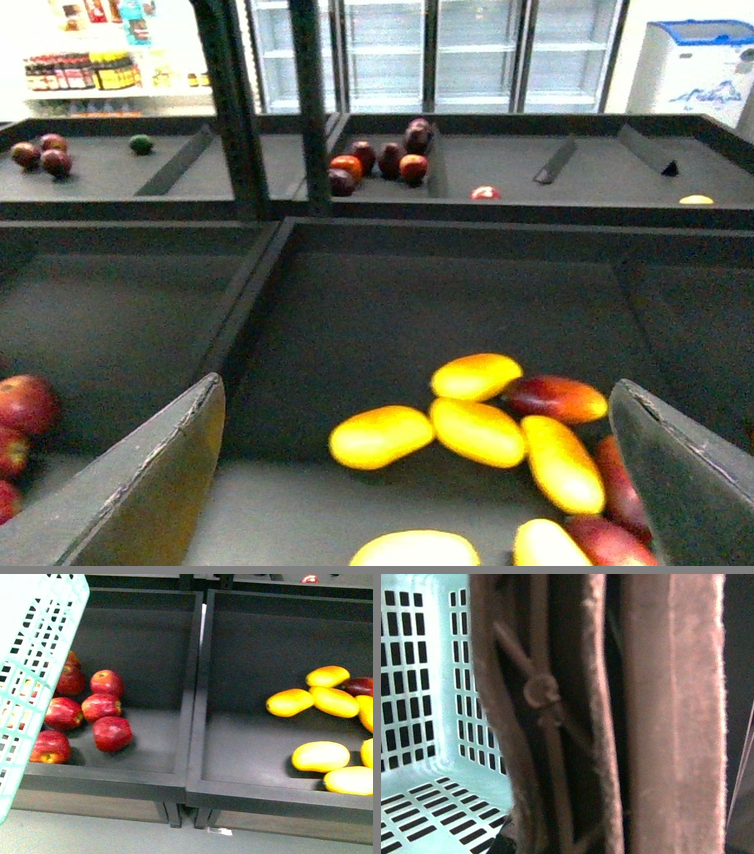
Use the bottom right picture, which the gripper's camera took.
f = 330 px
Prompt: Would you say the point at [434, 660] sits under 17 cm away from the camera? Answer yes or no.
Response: no

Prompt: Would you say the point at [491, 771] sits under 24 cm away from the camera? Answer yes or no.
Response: no

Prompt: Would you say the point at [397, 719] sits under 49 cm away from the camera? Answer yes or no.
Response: yes

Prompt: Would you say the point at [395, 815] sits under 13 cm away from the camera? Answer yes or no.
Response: no

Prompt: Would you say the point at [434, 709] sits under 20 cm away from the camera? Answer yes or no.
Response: no

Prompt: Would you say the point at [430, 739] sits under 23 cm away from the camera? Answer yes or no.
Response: no

